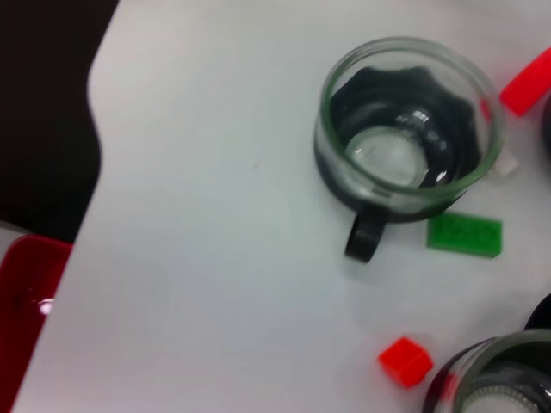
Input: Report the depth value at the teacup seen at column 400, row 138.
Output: 26.7 centimeters
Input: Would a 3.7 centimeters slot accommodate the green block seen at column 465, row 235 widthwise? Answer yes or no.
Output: Yes
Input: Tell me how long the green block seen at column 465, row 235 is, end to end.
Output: 3.5 centimeters
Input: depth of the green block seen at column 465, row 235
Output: 25.0 centimeters
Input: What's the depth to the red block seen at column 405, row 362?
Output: 22.4 centimeters
